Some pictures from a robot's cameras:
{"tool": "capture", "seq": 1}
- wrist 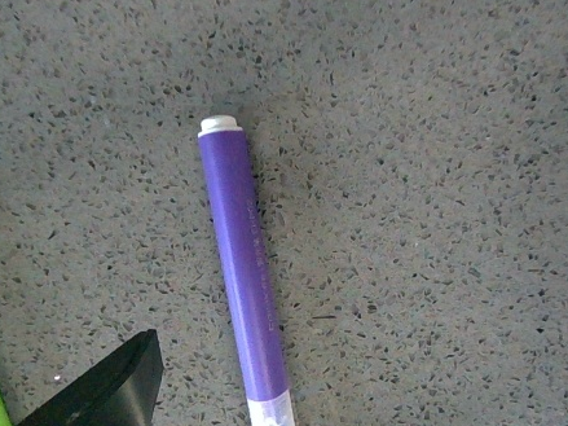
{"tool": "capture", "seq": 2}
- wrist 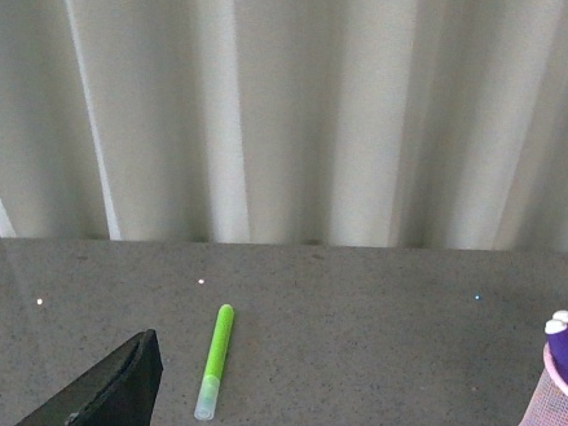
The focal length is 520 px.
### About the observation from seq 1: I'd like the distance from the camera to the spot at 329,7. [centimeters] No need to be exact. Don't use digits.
Eighteen centimetres.

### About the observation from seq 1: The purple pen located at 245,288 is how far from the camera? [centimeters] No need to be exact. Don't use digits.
Seventeen centimetres.

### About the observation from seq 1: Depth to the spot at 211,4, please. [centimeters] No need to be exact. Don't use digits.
Eighteen centimetres.

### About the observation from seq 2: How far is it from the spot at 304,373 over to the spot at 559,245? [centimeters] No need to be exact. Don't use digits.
Forty-two centimetres.

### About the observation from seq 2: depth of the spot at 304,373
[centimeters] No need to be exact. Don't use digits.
Forty-six centimetres.

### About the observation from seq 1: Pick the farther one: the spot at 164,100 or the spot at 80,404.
The spot at 164,100.

